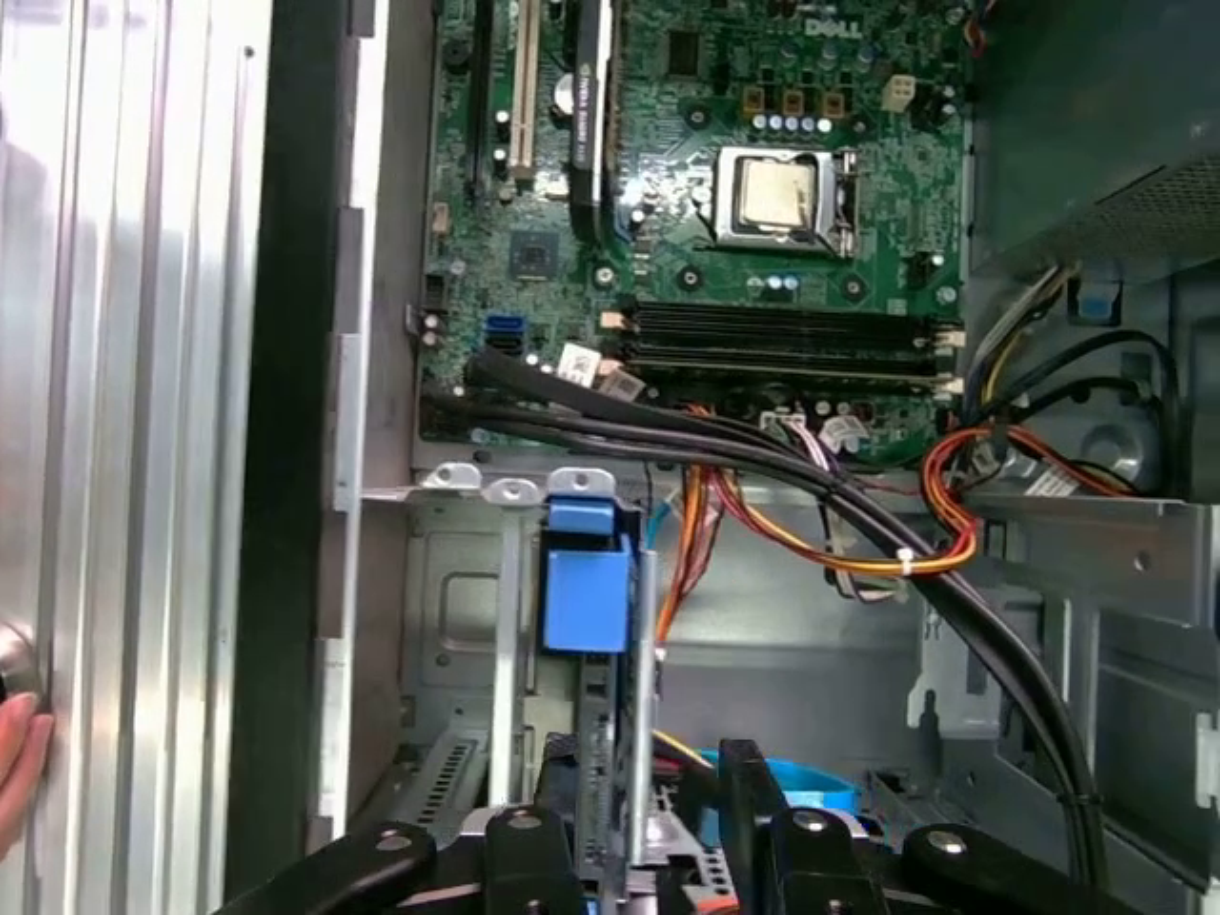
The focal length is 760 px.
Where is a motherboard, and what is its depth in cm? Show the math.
Pixel: (696, 204)
Edges: (427, 217), (960, 232)
Span in pixels = √((960 - 427)² + (232 - 217)²) = 533 px
True span ≈ 24.5 cm
Distance = focal length × true span / span in pixels = 760 × 24.5 / 533 = 34.9 cm
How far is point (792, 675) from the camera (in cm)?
35.5
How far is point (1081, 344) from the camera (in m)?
0.322
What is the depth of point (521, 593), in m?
0.205
